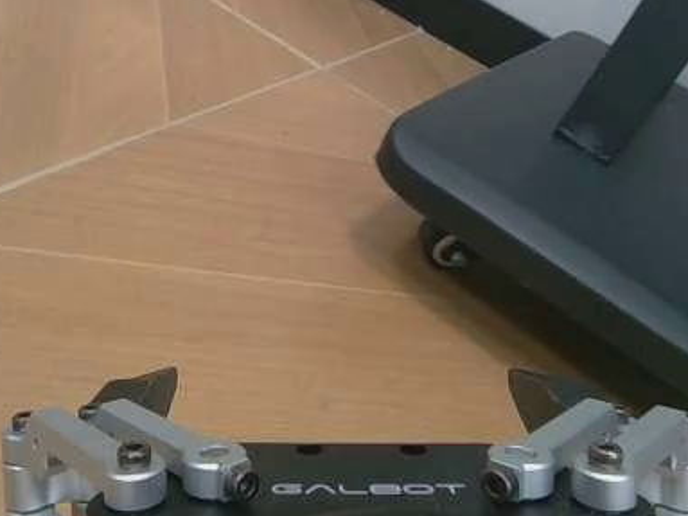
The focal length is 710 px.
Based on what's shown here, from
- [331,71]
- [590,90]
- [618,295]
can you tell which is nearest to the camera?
[618,295]

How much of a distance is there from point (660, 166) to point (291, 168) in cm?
25.0

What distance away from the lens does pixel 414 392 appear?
0.362 m

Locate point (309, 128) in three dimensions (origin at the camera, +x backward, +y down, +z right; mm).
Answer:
(-529, -98, -26)

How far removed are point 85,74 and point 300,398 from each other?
11.05 inches

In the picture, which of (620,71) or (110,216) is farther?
(620,71)

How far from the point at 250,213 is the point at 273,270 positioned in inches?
1.96

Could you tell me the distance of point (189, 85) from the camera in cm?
50.8

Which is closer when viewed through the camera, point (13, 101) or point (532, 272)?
point (532, 272)

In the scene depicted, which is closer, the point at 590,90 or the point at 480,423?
the point at 480,423

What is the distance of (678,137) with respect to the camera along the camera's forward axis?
0.548 meters

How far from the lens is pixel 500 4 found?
0.756m

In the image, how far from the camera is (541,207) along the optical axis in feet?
1.222

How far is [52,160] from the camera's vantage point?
38.7cm

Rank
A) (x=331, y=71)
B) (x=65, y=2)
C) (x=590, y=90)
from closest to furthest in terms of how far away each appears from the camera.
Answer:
1. (x=590, y=90)
2. (x=65, y=2)
3. (x=331, y=71)

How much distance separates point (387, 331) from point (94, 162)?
0.635 ft

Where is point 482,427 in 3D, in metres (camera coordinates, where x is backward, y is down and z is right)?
(-0.363, 0.085, 0.069)

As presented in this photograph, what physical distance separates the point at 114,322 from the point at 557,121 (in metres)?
0.316

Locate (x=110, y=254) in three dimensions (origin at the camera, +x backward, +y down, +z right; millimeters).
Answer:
(-350, -2, -118)

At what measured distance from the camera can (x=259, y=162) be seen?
468mm

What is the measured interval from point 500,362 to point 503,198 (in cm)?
9.8

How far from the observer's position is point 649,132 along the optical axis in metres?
0.529

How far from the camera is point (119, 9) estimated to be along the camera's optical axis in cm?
55.5
